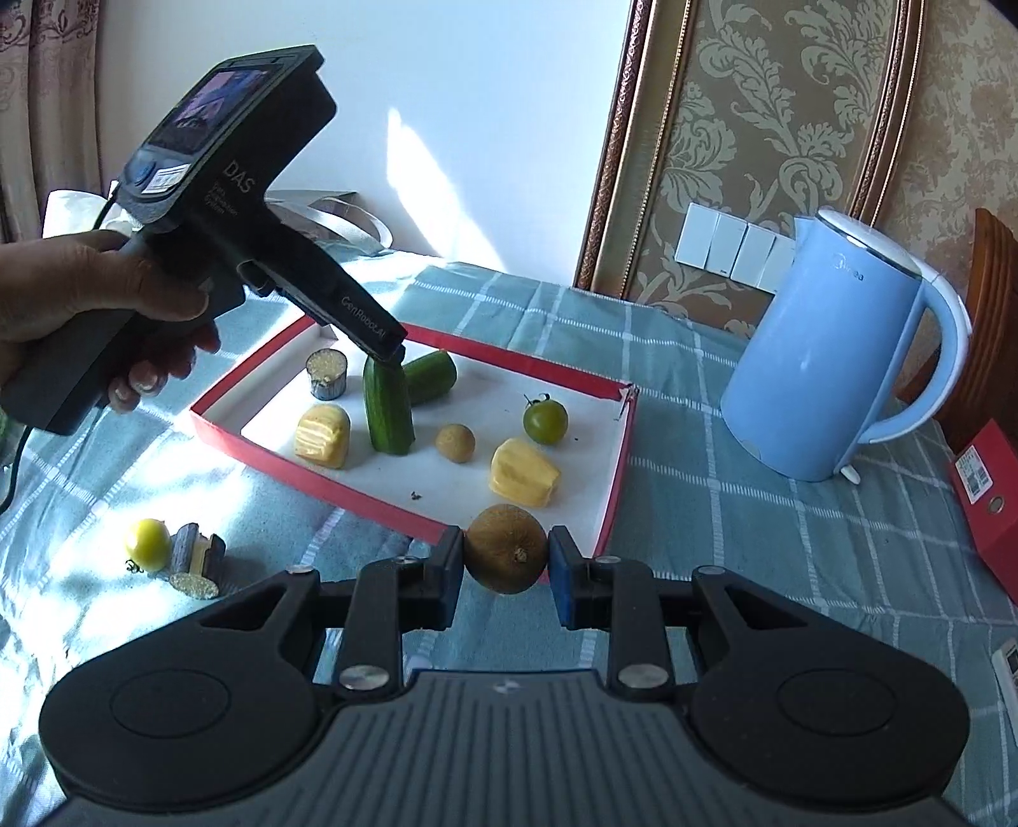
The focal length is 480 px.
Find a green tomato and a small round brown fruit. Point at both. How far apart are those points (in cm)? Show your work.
Green tomato: at (546, 420), depth ≈ 35.9 cm
Small round brown fruit: at (457, 443), depth ≈ 33.9 cm
Offset in the image plane ≈ 6.7 cm
Depth offset = 35.9 - 33.9 = 2.0 cm
Total distance = √(offset in the image plane² + depth offset²) = √(6.7² + 2.0²) = 7.0 cm
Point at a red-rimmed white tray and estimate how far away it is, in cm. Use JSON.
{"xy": [249, 415], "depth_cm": 35.4}
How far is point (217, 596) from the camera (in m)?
0.24
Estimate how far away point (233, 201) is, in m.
0.14
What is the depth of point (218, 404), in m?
0.33
